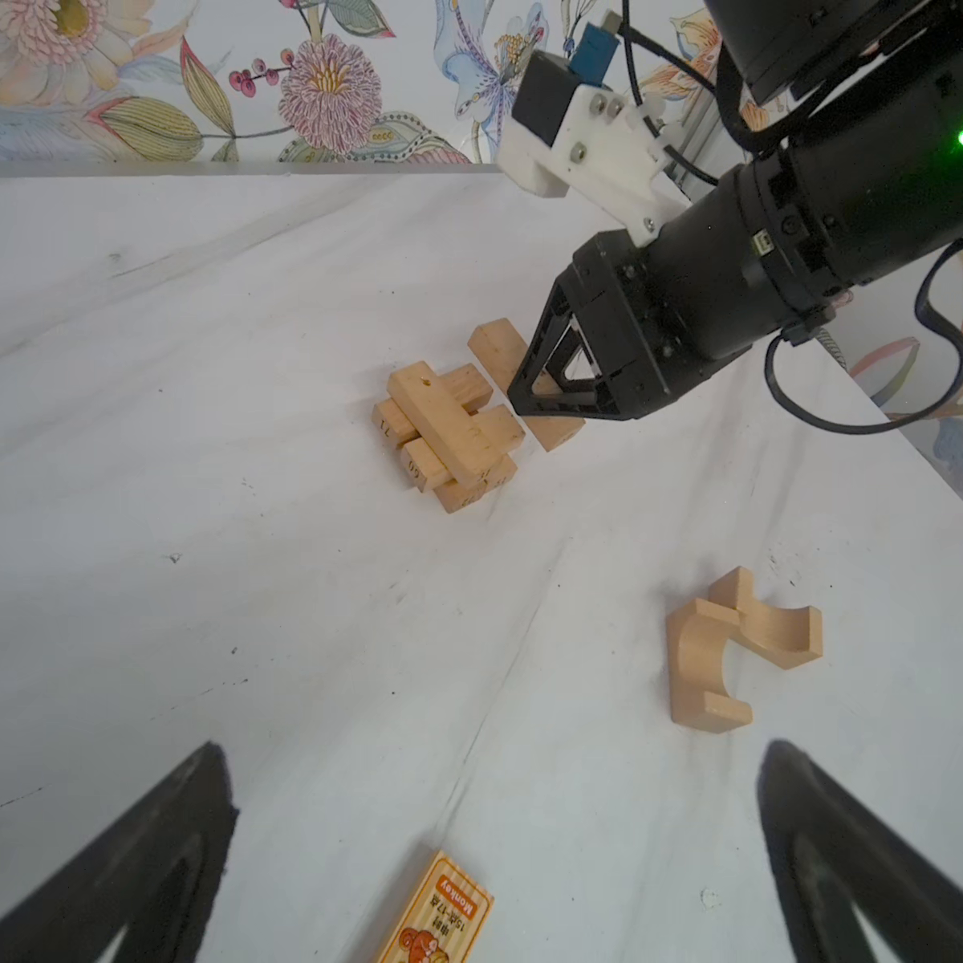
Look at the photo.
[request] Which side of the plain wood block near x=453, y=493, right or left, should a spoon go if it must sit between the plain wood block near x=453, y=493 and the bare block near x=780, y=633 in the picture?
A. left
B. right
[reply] B.
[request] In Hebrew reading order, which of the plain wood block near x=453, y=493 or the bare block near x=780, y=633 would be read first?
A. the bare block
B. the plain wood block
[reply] A.
